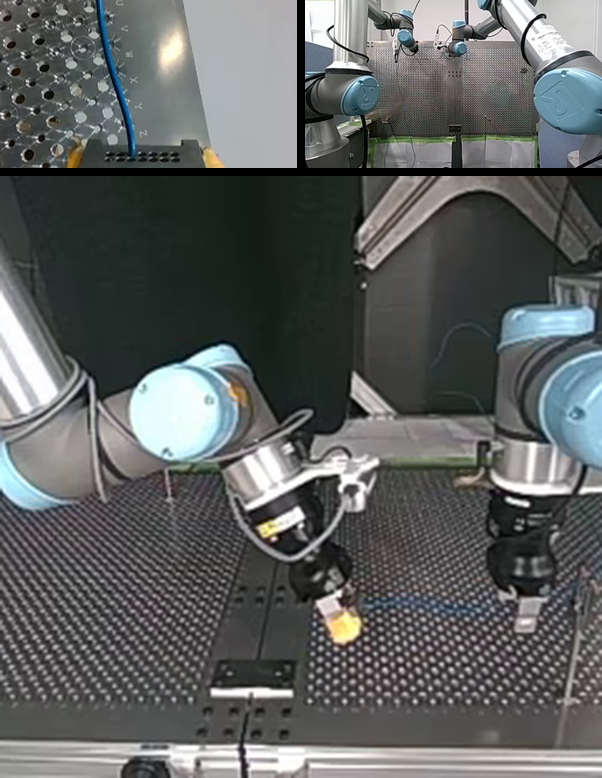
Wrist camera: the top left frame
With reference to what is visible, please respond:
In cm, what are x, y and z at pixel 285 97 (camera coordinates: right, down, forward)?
(11.0, 1.1, 28.7)

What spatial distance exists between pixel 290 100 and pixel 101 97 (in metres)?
0.152

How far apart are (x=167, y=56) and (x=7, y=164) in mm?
138

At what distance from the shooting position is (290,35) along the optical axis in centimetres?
29.7

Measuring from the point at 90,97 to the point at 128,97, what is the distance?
0.028 metres

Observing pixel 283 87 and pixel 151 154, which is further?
pixel 283 87

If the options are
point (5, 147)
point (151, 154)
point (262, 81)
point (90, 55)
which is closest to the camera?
point (151, 154)

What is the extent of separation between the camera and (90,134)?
0.247 meters

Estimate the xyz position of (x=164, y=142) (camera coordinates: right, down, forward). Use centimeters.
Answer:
(1.2, 4.3, 25.6)

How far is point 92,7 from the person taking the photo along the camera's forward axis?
0.871ft

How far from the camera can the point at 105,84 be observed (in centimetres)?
25.7

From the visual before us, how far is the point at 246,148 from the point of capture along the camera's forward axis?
27.3 centimetres

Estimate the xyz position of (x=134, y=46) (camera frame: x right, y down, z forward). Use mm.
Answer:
(-11, -28, 265)

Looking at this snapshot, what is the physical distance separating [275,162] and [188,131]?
76 mm

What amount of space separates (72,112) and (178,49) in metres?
0.093

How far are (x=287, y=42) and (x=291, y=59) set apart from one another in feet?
0.049

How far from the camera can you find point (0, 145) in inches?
9.22

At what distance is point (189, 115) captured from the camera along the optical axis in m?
0.263

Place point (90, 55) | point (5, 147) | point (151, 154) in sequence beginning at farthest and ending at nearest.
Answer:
point (90, 55), point (5, 147), point (151, 154)

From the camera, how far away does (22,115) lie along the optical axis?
241mm

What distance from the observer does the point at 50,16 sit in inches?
10.13

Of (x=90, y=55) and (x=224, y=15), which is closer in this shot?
(x=90, y=55)

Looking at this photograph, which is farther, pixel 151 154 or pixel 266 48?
pixel 266 48
